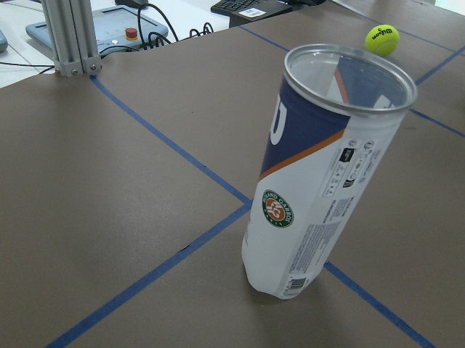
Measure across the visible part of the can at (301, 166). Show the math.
Actual size ≈ 20.4 cm
Edges: (244, 268), (365, 52)
Size in pixels = √((365 − 244)² + (268 − 52)²) = 248 px
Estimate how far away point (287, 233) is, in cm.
23.9
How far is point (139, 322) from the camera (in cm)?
28.4
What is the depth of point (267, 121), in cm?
52.3
